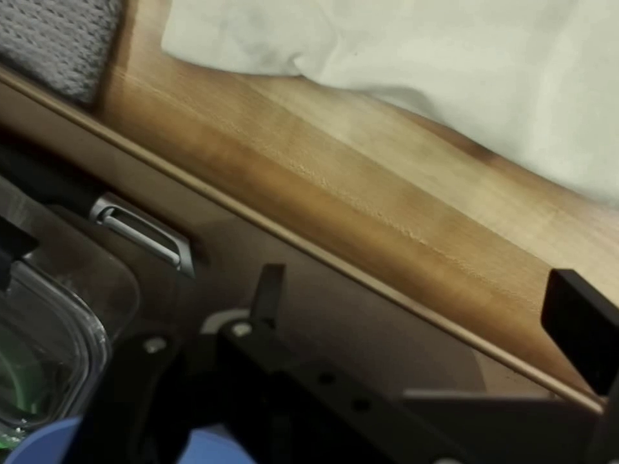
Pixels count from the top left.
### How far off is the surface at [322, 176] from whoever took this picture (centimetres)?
25.1

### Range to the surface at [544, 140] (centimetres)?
20.2

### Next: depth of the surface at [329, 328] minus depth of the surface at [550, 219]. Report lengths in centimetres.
5.6

